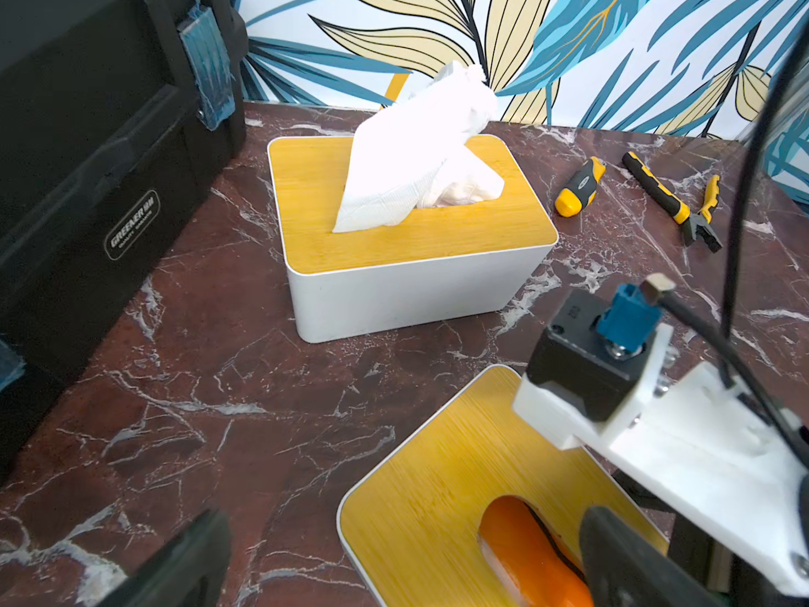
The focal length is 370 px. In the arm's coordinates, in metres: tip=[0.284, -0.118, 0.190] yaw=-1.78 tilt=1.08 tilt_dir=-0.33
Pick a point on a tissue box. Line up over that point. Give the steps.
Tissue box: at (443, 266)
Spot straight below the gripper: (360, 547)
Offset right in the picture ≈ 0.049 m
Offset up in the picture ≈ 0.165 m
Picture right, in the arm's axes = (cos(yaw), sin(yaw)) = (cos(-1.78), sin(-1.78)) = (-0.208, -0.978)
Picture up, in the arm's axes = (-sin(yaw), cos(yaw)) = (0.978, -0.208)
Move = offset right * picture right + offset up * picture up = 0.049 * (-0.208, -0.978) + 0.165 * (0.978, -0.208) = (0.151, -0.082) m
New position = tip + move = (0.284, -0.118) + (0.151, -0.082) = (0.435, -0.200) m
Distance to move = sqrt(0.151^2 + (-0.082)^2) = 0.172 m
Lined up before moving (within 0.02 m)? 0.172 >= 0.02, so no
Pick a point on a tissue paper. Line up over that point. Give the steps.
Tissue paper: at (413, 167)
Spot straight below the gripper: (360, 547)
Offset right in the picture ≈ 0.011 m
Offset up in the picture ≈ 0.174 m
Picture right, in the arm's axes = (cos(yaw), sin(yaw)) = (cos(-1.78), sin(-1.78)) = (-0.208, -0.978)
Picture up, in the arm's axes = (-sin(yaw), cos(yaw)) = (0.978, -0.208)
Move = offset right * picture right + offset up * picture up = 0.011 * (-0.208, -0.978) + 0.174 * (0.978, -0.208) = (0.168, -0.047) m
New position = tip + move = (0.284, -0.118) + (0.168, -0.047) = (0.452, -0.165) m
Distance to move = sqrt(0.168^2 + (-0.047)^2) = 0.174 m
Lined up before moving (within 0.02 m)? 0.174 >= 0.02, so no
